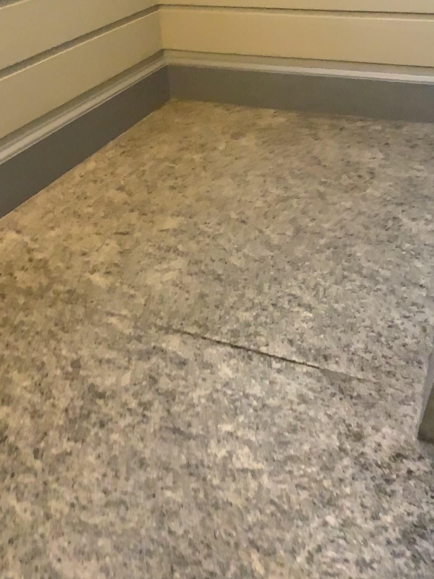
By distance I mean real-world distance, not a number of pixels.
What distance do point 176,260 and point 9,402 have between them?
958 mm

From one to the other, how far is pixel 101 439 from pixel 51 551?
0.35m

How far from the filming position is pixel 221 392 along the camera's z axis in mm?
1795

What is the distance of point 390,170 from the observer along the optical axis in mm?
3021

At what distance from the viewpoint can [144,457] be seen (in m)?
1.61

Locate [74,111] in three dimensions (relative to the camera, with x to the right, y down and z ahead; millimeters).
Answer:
(-864, -1081, 3208)

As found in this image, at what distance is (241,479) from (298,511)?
185mm

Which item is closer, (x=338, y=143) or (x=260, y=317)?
(x=260, y=317)

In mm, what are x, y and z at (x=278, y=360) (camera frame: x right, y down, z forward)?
(221, 253, 1894)

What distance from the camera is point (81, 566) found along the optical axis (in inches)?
53.7

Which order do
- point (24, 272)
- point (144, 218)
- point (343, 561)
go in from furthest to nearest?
point (144, 218), point (24, 272), point (343, 561)

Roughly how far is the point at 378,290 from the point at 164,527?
1271 millimetres

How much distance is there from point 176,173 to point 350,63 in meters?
1.44

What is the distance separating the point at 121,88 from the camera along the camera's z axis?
360cm

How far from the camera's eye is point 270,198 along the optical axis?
2846 millimetres

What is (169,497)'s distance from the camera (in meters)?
1.50

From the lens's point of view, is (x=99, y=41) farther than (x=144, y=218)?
Yes

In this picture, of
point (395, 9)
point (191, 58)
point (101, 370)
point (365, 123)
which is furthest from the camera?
point (191, 58)

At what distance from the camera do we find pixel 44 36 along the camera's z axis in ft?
9.45

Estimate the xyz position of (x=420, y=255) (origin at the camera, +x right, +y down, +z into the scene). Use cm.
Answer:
(91, -15, 235)

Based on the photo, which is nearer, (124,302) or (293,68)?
(124,302)

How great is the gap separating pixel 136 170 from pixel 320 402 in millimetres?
2011

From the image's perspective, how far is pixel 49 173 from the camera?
10.1ft
